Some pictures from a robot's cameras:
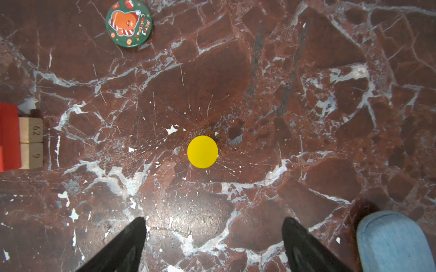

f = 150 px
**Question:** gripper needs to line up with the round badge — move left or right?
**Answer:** left

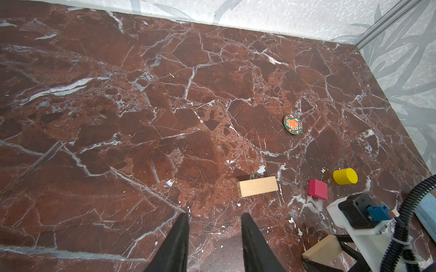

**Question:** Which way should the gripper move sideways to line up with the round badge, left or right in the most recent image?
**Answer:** right

